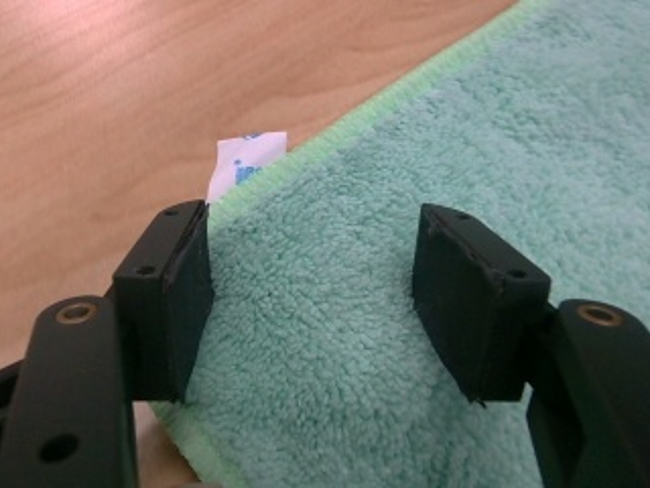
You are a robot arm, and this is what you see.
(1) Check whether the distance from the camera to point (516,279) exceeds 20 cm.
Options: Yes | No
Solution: No
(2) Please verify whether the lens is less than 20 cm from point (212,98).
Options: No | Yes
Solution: Yes
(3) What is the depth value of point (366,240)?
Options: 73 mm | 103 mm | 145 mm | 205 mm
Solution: 103 mm
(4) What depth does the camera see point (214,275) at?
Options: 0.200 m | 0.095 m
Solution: 0.095 m
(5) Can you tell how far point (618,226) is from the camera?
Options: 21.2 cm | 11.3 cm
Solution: 11.3 cm
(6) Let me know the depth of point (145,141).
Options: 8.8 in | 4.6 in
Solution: 4.6 in
